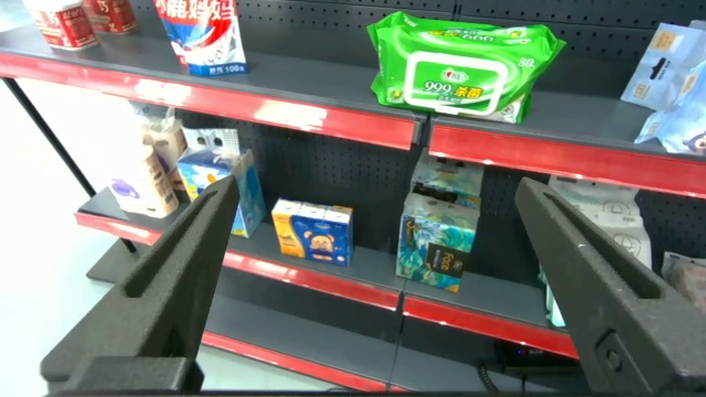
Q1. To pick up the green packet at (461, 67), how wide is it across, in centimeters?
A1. My estimate is 10.8 cm.

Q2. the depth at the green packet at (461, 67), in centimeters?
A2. The green packet at (461, 67) sits about 42.2 cm away.

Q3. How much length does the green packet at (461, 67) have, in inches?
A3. Roughly 7.4 in at its longest.

